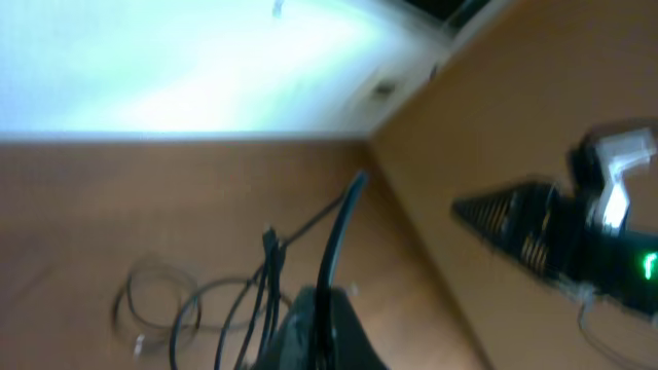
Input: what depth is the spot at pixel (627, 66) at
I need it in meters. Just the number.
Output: 0.644
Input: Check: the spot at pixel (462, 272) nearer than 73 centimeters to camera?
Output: no
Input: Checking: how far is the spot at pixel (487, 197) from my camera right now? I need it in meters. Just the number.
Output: 0.287
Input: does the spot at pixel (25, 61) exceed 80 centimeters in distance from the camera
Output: no
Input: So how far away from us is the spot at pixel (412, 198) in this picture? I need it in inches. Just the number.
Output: 40.4
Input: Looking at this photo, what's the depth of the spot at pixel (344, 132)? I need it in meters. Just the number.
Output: 1.012
